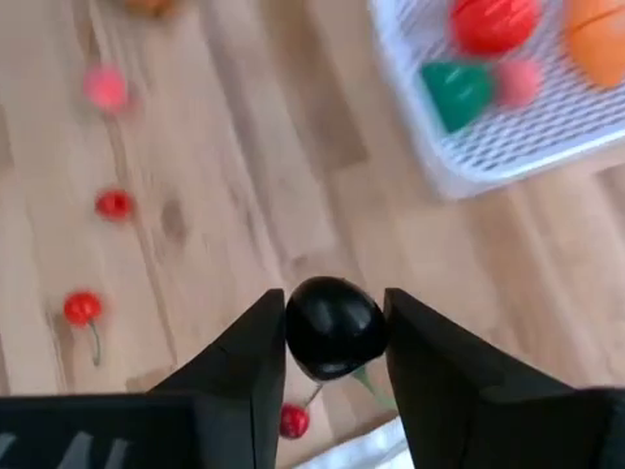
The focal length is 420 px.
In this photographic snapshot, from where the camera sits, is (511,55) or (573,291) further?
(511,55)

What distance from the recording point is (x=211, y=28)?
1.110 ft

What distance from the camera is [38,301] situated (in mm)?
315

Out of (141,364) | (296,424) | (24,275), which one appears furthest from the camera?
(24,275)

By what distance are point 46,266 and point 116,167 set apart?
9.4 cm

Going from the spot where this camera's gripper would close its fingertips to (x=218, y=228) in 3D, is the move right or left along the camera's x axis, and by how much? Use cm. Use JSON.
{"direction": "left", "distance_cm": 7.7}

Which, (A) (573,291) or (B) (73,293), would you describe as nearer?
(A) (573,291)

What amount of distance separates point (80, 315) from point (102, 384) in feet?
0.18

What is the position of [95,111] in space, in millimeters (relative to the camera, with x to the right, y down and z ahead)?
(-177, -100, 337)

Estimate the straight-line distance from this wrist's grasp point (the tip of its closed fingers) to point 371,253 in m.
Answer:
0.19

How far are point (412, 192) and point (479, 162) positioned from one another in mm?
50

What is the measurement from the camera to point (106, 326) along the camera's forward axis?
1.005 ft

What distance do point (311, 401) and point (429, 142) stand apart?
18.2cm

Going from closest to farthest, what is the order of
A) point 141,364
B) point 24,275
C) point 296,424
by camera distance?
point 296,424
point 141,364
point 24,275

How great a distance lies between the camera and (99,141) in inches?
13.08

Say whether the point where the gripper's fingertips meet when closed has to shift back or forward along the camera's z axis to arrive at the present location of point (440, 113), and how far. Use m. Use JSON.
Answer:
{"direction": "forward", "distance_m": 0.161}

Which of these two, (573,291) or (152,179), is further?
(152,179)

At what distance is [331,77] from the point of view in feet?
1.05

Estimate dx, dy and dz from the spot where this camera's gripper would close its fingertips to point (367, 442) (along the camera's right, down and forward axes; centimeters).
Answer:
(2.7, 11.1, 15.6)

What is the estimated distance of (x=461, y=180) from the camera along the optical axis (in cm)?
24.0

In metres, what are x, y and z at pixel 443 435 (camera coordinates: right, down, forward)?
(0.022, 0.033, 0.071)

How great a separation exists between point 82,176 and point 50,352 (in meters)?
0.14

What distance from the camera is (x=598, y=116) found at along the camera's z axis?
0.29m

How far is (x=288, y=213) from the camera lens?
306mm

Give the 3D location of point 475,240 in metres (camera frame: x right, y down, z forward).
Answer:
(0.110, 0.004, 0.290)

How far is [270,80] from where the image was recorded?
325 mm

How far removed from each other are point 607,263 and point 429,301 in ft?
0.38
